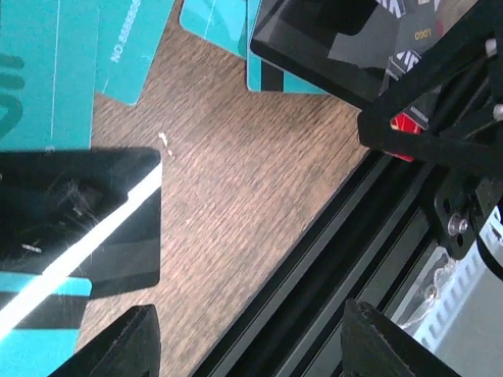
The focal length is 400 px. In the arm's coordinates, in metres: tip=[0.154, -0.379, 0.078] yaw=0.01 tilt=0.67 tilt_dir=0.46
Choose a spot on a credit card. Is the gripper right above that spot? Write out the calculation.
Credit card: pixel (7, 53)
Spot straight below the gripper: (144, 251)
Error right in the image ≈ -0.039 m
Error up in the image ≈ 0.069 m
Image right, in the arm's axes = (cos(yaw), sin(yaw)) = (cos(0.01), sin(0.01)) = (1.000, 0.010)
Image up, in the arm's axes = (-sin(yaw), cos(yaw)) = (-0.010, 1.000)
Move = error right × image right + error up × image up = -0.039 × (1.000, 0.010) + 0.069 × (-0.010, 1.000) = (-0.040, 0.069) m
New position = tip + move = (0.154, -0.379) + (-0.040, 0.069) = (0.114, -0.310) m
Distance to move = √((-0.040)² + 0.069²) = 0.080 m
Lined up (within 0.02 m)? 0.080 ≥ 0.02, so no
